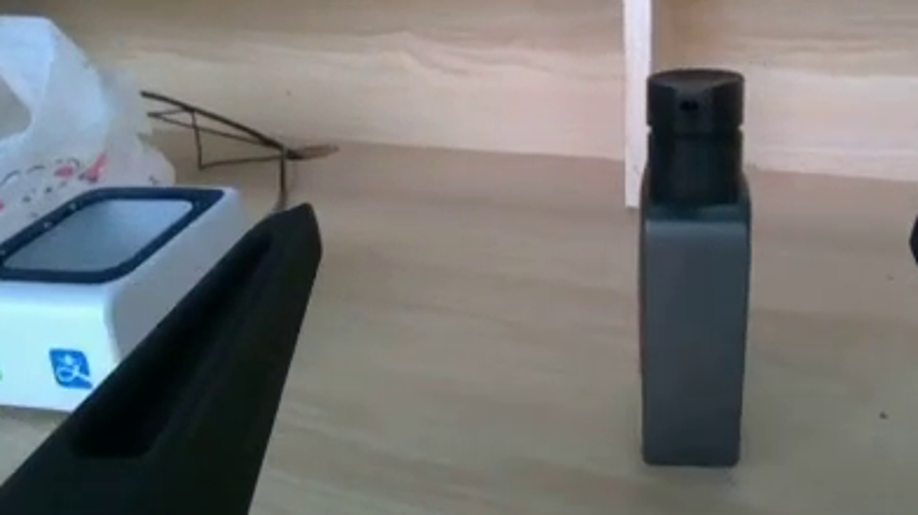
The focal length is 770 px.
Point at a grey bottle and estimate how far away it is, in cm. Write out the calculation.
Position in the image: (694, 270)
Endpoints: (640, 268), (750, 268)
Size in pixels = 750 - 640 = 110 px
True size ≈ 3.4 cm
Depth = focal length × true size / size in pixels = 770 × 3.4 / 110 = 23.8 cm
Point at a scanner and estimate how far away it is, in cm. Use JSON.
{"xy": [90, 293], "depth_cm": 30.6}
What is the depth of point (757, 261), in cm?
41.1
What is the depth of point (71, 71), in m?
0.518
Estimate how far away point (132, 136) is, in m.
0.539
